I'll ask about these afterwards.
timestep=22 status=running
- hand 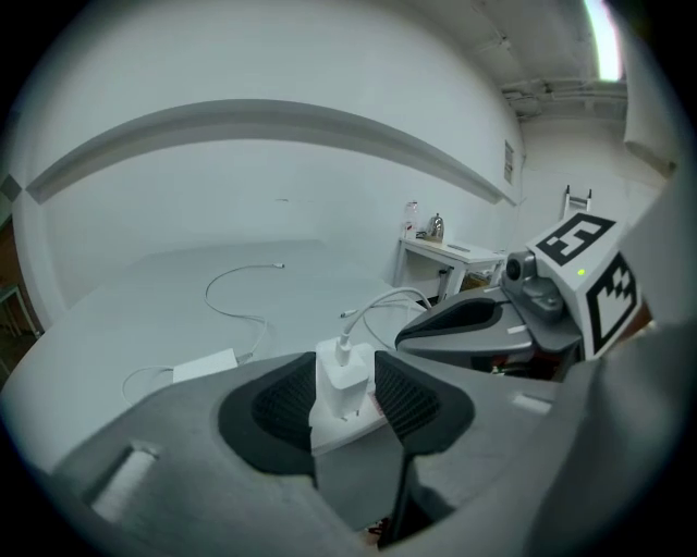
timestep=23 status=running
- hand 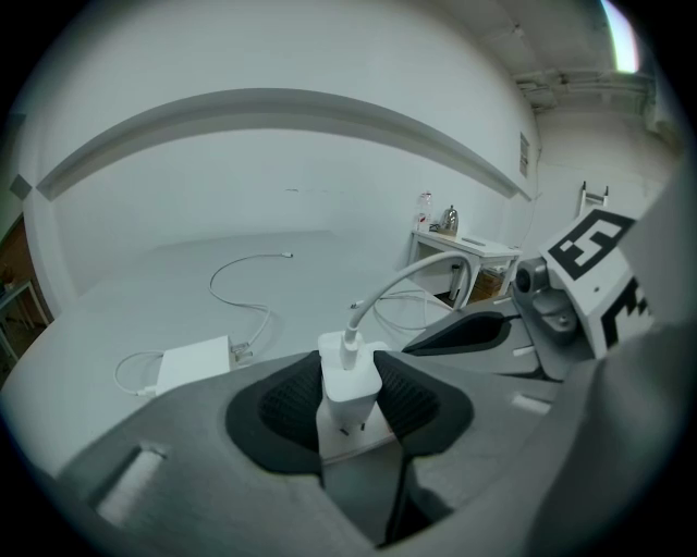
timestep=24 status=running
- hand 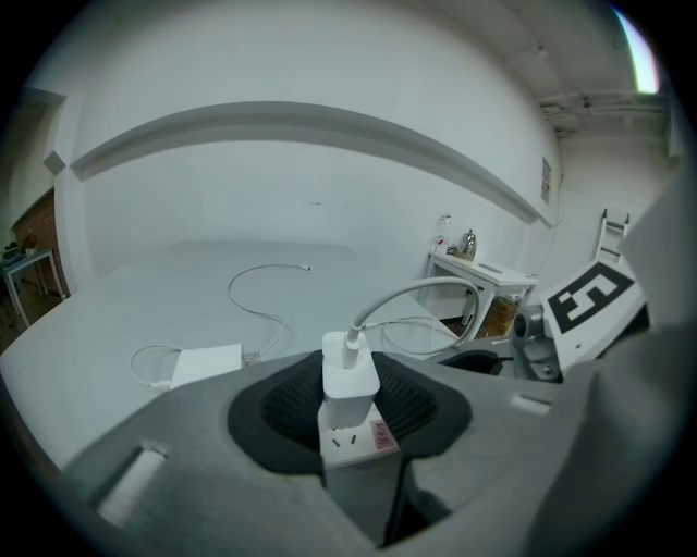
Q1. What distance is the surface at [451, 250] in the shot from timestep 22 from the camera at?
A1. 932mm

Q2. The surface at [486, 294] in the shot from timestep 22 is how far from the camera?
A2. 128mm

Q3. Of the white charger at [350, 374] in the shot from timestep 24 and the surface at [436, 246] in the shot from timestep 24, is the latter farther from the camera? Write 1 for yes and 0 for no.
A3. 1

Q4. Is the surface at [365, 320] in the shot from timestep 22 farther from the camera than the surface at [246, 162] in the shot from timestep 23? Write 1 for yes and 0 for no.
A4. 0

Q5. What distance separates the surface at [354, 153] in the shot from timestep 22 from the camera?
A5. 910mm

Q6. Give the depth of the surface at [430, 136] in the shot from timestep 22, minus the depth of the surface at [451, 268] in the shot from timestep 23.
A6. -656mm

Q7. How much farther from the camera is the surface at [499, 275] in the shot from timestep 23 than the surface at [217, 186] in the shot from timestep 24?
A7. 836mm

